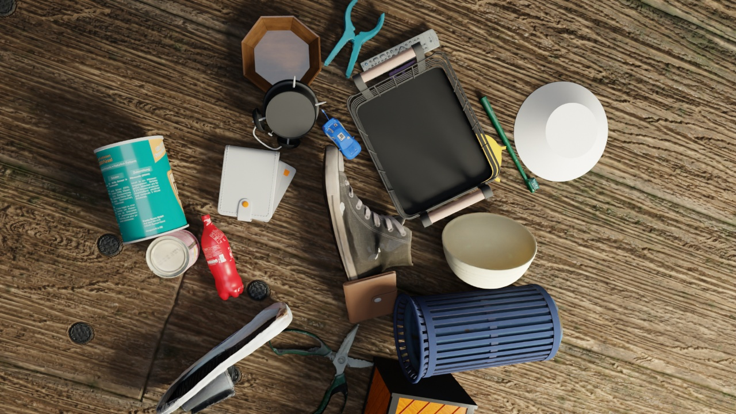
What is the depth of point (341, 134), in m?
0.84
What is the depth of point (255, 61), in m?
0.84
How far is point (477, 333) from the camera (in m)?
0.80
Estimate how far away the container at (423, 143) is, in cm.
80.7
